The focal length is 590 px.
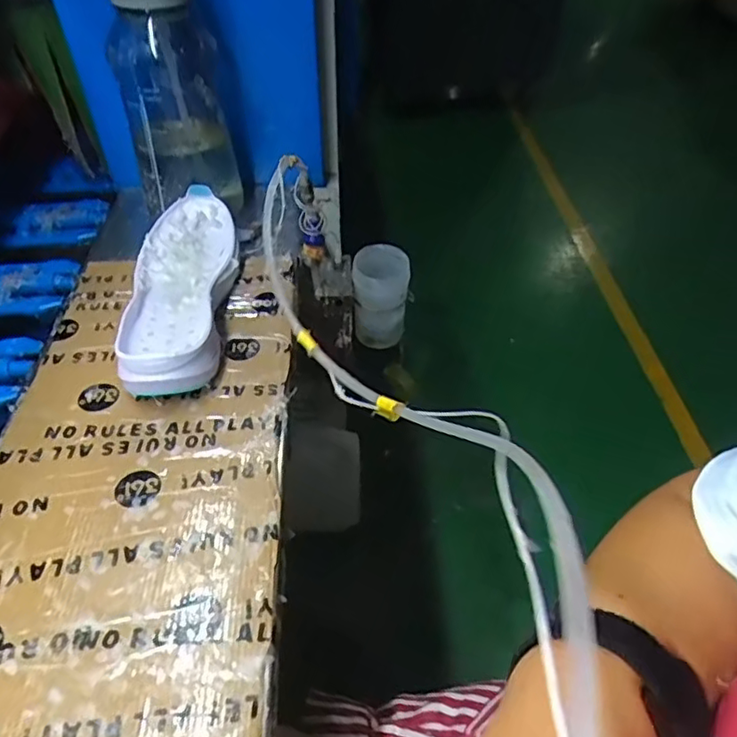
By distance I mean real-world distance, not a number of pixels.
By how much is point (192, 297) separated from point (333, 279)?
223 millimetres

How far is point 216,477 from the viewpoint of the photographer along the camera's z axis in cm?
47.0

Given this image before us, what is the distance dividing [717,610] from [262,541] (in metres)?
0.293

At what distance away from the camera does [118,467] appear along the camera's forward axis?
18.65 inches

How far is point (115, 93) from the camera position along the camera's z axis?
647 millimetres

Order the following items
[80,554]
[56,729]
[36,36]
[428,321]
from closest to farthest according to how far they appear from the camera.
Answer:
[56,729], [80,554], [36,36], [428,321]

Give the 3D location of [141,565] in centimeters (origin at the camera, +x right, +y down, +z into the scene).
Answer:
(-16.0, 13.9, 41.5)

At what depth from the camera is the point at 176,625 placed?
1.276 ft

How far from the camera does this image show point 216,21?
0.681 m

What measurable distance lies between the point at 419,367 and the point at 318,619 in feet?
3.180

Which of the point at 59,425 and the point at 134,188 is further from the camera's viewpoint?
the point at 134,188

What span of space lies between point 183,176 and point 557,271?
6.596 ft

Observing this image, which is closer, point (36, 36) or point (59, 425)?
point (59, 425)

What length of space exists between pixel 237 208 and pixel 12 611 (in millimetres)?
537

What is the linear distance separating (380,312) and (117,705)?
545 millimetres

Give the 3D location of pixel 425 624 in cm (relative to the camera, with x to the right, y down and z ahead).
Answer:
(11.9, 52.8, 121.7)

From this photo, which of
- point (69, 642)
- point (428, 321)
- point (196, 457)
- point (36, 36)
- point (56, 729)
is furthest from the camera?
point (428, 321)

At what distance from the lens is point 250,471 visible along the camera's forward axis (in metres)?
0.474

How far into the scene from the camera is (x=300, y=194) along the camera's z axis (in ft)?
2.126

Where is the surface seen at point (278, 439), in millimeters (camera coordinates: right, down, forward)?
(-76, 60, 497)

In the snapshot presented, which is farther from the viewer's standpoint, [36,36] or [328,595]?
[328,595]

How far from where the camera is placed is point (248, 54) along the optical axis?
2.305ft

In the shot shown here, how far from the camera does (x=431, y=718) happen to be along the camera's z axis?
1.793ft
